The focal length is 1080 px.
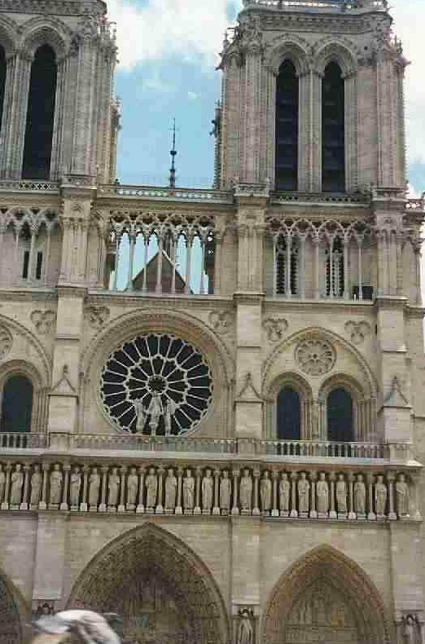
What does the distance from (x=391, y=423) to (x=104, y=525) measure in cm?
873

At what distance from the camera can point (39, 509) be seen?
29.6 meters

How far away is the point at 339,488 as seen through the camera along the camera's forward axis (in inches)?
1201

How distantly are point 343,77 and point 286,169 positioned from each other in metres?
3.90

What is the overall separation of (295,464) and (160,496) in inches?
155

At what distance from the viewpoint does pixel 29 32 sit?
36102 mm

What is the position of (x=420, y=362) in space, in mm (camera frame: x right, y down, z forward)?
(6381, 1238, 33282)

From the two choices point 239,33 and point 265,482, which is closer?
point 265,482

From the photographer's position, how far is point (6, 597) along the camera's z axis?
29.2 meters

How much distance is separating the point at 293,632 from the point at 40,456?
8.57 meters

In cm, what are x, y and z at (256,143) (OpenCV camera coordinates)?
(143, -577, 3493)

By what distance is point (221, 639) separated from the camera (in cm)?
2893

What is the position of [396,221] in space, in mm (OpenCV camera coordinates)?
(5716, -3131, 33811)

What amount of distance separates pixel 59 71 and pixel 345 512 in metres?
17.4

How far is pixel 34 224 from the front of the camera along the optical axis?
3367cm

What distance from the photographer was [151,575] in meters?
30.5

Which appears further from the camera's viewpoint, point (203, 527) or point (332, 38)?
point (332, 38)

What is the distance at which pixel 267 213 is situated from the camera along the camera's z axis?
34.2 metres

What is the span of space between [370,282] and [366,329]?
1.71m

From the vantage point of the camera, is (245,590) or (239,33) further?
(239,33)

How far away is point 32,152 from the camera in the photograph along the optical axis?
35437 millimetres
